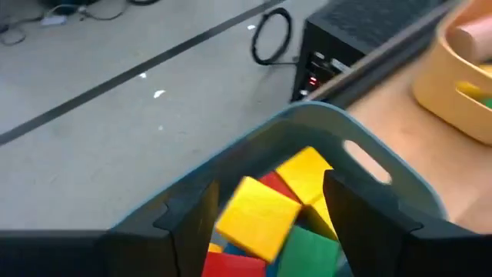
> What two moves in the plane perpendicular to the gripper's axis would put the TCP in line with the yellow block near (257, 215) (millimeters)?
5 millimeters left, 26 millimeters down.
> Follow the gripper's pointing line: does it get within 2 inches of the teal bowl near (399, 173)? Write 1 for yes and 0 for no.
0
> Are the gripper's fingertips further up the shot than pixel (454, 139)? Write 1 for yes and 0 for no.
0.
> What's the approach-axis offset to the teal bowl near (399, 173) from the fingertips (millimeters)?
24 millimeters.
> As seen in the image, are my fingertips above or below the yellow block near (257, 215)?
Above.
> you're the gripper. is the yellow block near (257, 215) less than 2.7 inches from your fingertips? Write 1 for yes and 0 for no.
1
